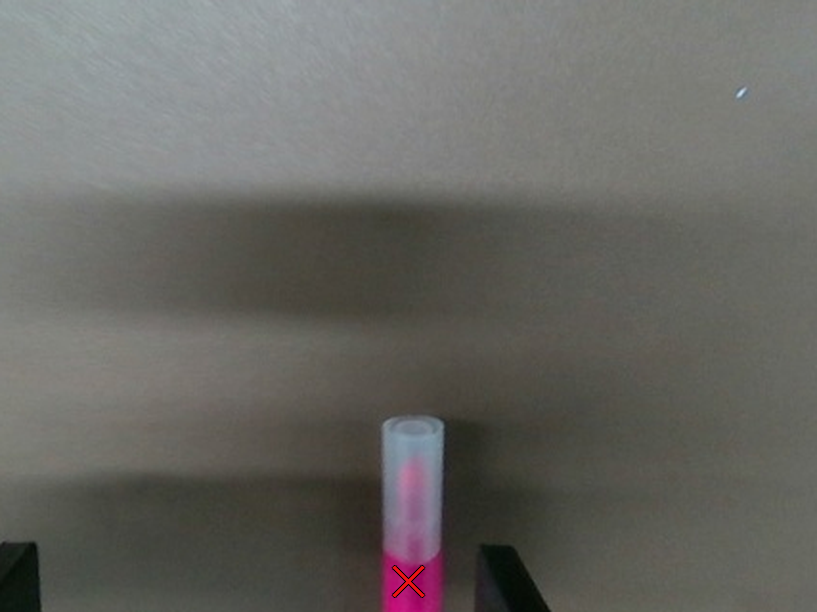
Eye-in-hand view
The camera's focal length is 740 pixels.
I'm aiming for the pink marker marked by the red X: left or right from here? Right.
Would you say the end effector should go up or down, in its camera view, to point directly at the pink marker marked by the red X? Down.
